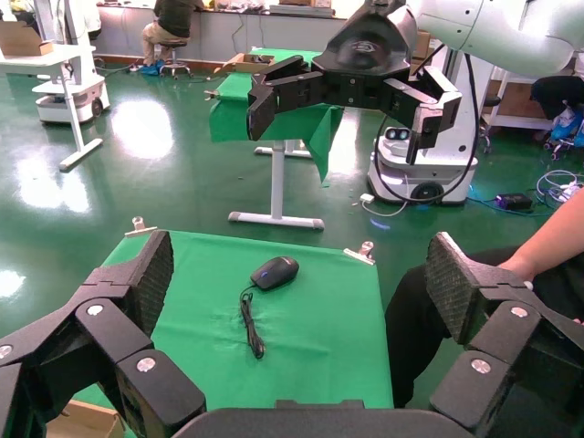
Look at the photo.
<question>From pixel [282, 276], how far is pixel [245, 343] (inches)? Round it. Reply in plain English.</question>
<answer>Pixel [282, 276] and pixel [245, 343] sit about 7 in from each other.</answer>
<question>Determine whether the mouse at [275, 272] is located at a distance greater than 20 in from the camera.</question>
<answer>yes</answer>
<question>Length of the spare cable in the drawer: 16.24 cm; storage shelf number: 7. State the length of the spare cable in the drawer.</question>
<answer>16.24 cm</answer>
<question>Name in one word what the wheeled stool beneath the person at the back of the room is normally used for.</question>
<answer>Sitting</answer>
<question>I need to know if pixel [245, 343] is closer than 20 in to the camera.</question>
<answer>no</answer>
<question>checking depth order, pixel [344, 329] or pixel [241, 266] nearer the camera? Reply in plain English.</question>
<answer>The nearer to the camera, of pixel [344, 329] and pixel [241, 266], is pixel [344, 329].</answer>
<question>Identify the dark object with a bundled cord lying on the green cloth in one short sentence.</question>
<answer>It is a wired computer mouse.</answer>
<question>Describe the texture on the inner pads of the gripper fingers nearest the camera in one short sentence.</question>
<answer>The pads have a fine, bumpy grid-like texture.</answer>
